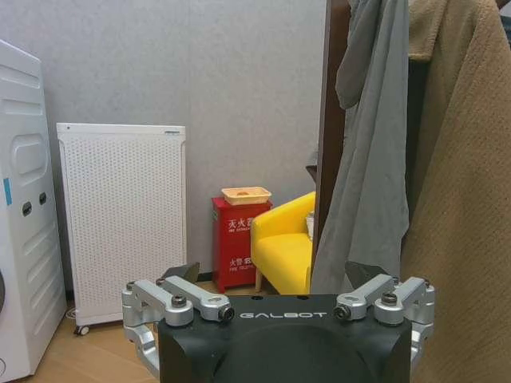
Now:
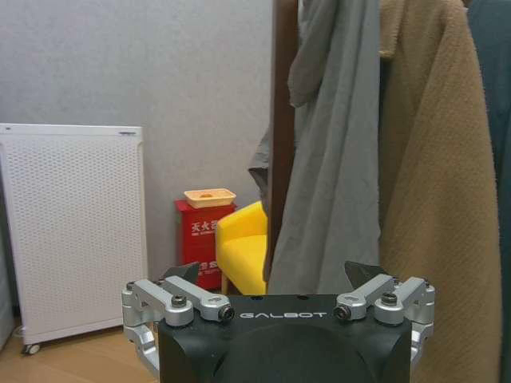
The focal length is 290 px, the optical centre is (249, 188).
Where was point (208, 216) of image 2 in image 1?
[244, 213]
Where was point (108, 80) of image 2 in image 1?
[154, 82]
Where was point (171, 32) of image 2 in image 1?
[213, 35]
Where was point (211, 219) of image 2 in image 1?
[247, 216]
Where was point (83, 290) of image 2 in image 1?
[128, 279]
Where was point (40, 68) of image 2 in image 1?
[95, 72]
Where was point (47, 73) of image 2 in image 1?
[100, 77]
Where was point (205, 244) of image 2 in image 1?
[241, 241]
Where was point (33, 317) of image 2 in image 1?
[84, 302]
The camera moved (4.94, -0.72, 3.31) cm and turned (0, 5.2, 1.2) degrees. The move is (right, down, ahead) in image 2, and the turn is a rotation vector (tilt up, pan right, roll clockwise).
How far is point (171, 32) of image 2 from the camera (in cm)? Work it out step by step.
In image 1: (213, 35)
Lens distortion: small
With the camera's turn undone = (213, 35) rotated by (0, -5.2, -1.2) degrees = (183, 34)
Shift in x = 183 - 171 = 12 px
Pixels from centre = 183 - 249 = -66 px
Depth = (focal length * move right - pixels from centre * move ahead) / shift = (290 * 4.94 - (-66) * 3.31) / 12 = (1432.6 - (-218.46)) / 12 = 1651.06 / 12 = 137.6 cm
